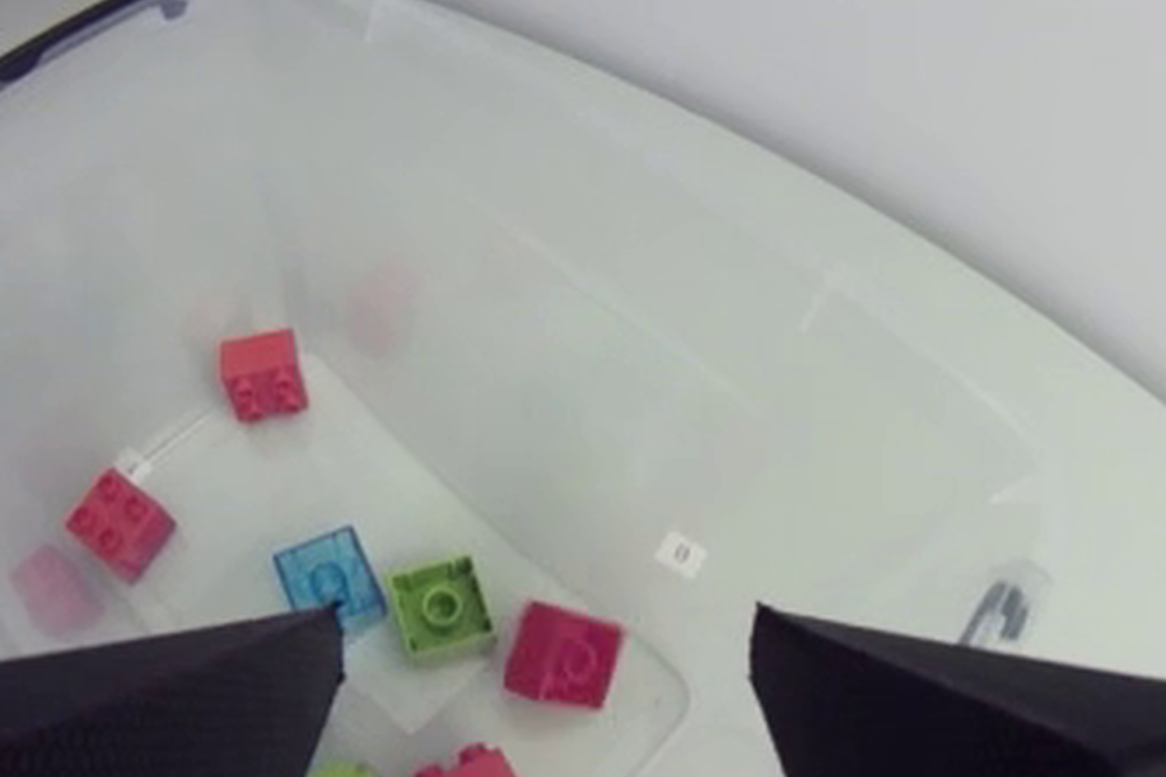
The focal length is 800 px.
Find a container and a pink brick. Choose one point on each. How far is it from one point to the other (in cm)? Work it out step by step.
Container: pixel (625, 288), depth ≈ 19.4 cm
Pink brick: pixel (561, 656), depth ≈ 26.0 cm
Offset in the image plane ≈ 11.3 cm
Depth offset = 26.0 - 19.4 = 6.6 cm
Total distance = √(offset in the image plane² + depth offset²) = √(11.3² + 6.6²) = 13.1 cm
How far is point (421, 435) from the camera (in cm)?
31.2
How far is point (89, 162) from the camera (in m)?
0.211
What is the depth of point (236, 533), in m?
0.297
